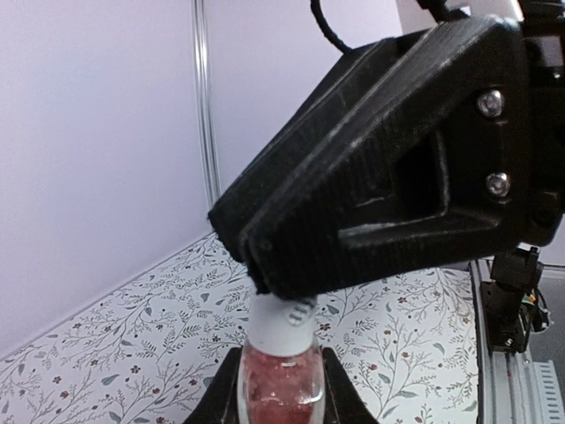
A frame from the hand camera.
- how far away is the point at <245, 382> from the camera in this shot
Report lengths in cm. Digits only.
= 6.6
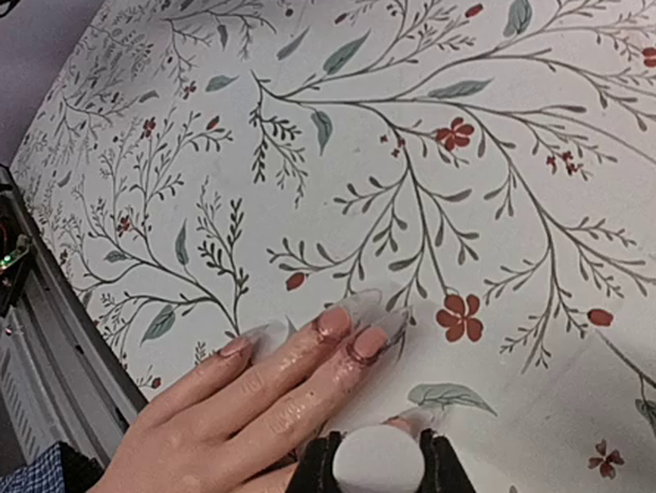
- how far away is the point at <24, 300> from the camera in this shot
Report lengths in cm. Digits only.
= 40.2
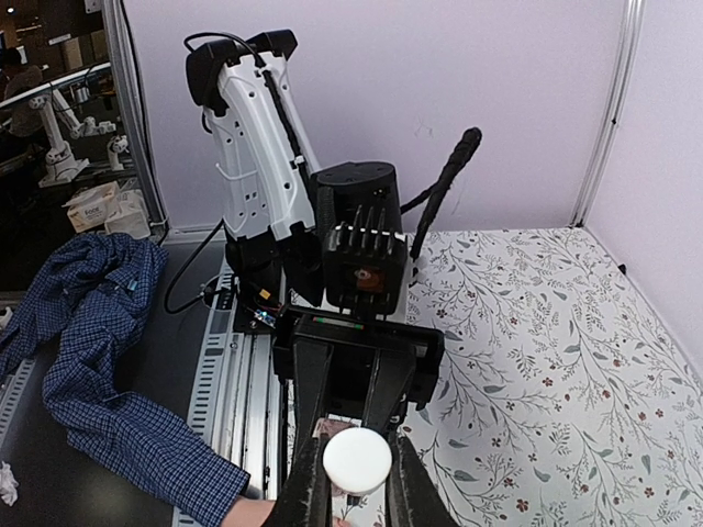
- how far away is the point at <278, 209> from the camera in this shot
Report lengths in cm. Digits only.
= 32.9
